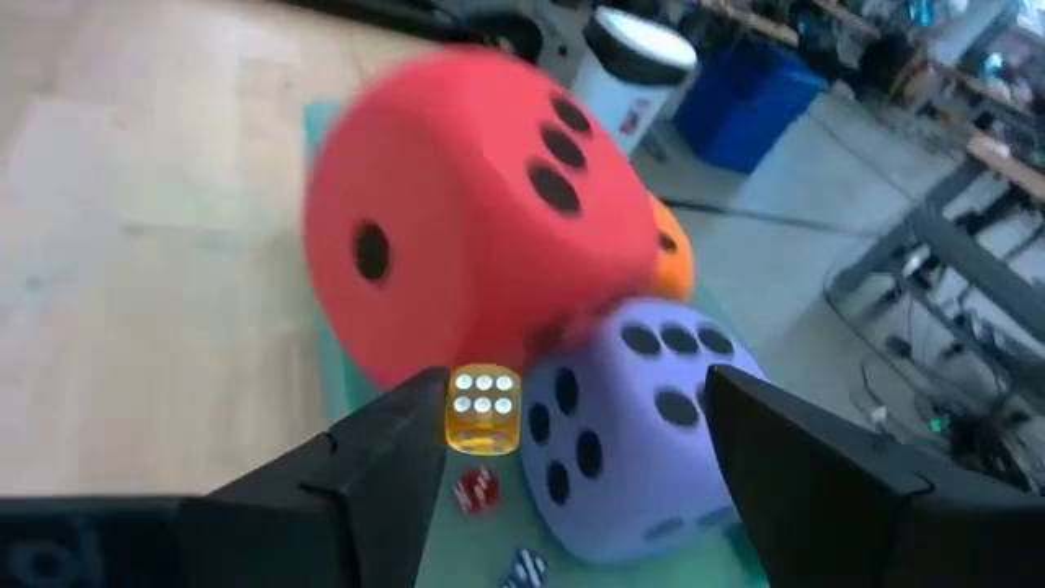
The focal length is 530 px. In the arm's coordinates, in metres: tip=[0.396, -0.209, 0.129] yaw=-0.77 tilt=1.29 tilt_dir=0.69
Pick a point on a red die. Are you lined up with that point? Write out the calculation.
Red die: at (466, 245)
Spot straight below the gripper: below the picture
Gap right in the picture ≈ -0.029 m
Gap up in the picture ≈ 0.029 m
Picture right, in the arm's axes = (cos(yaw), sin(yaw)) = (cos(-0.77), sin(-0.77)) = (0.718, -0.696)
Picture up, in the arm's axes = (-sin(yaw), cos(yaw)) = (0.696, 0.718)
Move = gap right × picture right + gap up × picture up = -0.029 × (0.718, -0.696) + 0.029 × (0.696, 0.718) = (-0.001, 0.041) m
Target = tip + move = (0.396, -0.209) + (-0.001, 0.041) = (0.395, -0.168) m
Length of the move = √((-0.001)² + 0.041²) = 0.041 m
Lined up (within 0.02 m)? 0.041 ≥ 0.02, so no
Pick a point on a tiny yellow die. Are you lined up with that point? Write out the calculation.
Tiny yellow die: at (484, 407)
Spot straight below the gripper: below the picture
Gap right in the picture ≈ -0.018 m
Gap up in the picture ≈ -0.003 m
Picture right, in the arm's axes = (cos(yaw), sin(yaw)) = (cos(-0.77), sin(-0.77)) = (0.718, -0.696)
Picture up, in the arm's axes = (-sin(yaw), cos(yaw)) = (0.696, 0.718)
Move = gap right × picture right + gap up × picture up = -0.018 × (0.718, -0.696) + (-0.003) × (0.696, 0.718) = (-0.015, 0.010) m
Target = tip + move = (0.396, -0.209) + (-0.015, 0.010) = (0.381, -0.199) m
Length of the move = √((-0.015)² + 0.010²) = 0.018 m
Lined up (within 0.02 m)? 0.018 < 0.02, so yes
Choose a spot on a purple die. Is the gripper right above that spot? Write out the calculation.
Purple die: at (629, 415)
Spot straight below the gripper: below the picture
Gap right in the picture ≈ 0.042 m
Gap up in the picture ≈ 0.040 m
Picture right, in the arm's axes = (cos(yaw), sin(yaw)) = (cos(-0.77), sin(-0.77)) = (0.718, -0.696)
Picture up, in the arm's axes = (-sin(yaw), cos(yaw)) = (0.696, 0.718)
Move = gap right × picture right + gap up × picture up = 0.042 × (0.718, -0.696) + 0.040 × (0.696, 0.718) = (0.058, -0.001) m
Target = tip + move = (0.396, -0.209) + (0.058, -0.001) = (0.454, -0.210) m
Length of the move = √(0.058² + (-0.001)²) = 0.058 m
Lined up (within 0.02 m)? 0.058 ≥ 0.02, so no
